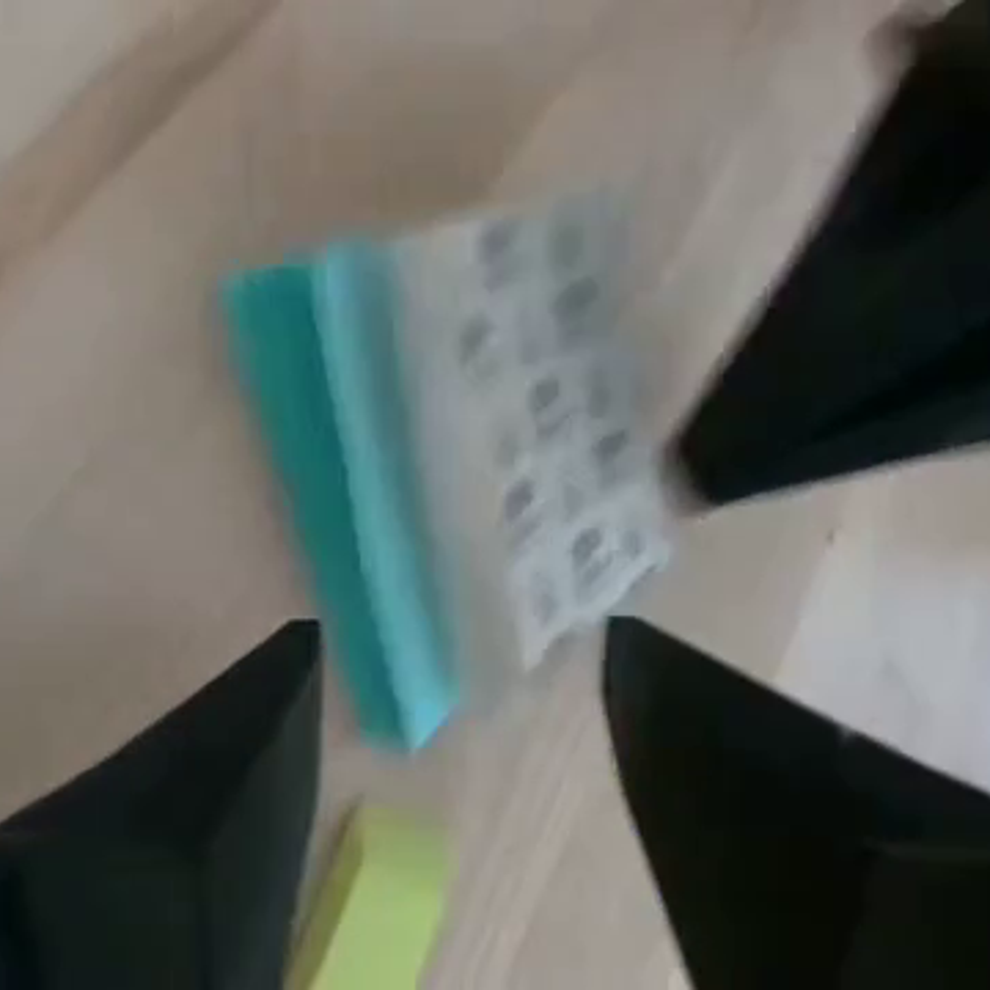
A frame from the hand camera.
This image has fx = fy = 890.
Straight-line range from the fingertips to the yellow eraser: 2.3 inches.
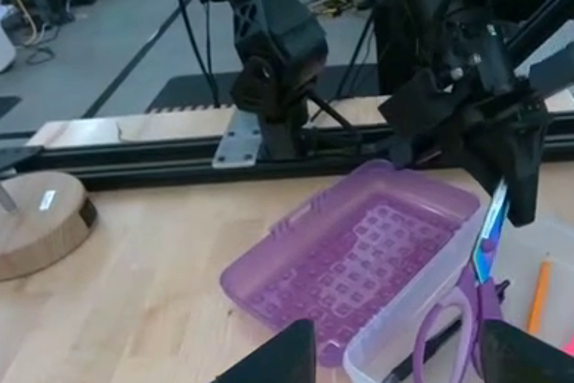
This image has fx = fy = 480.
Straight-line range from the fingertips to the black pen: 9.2 inches.
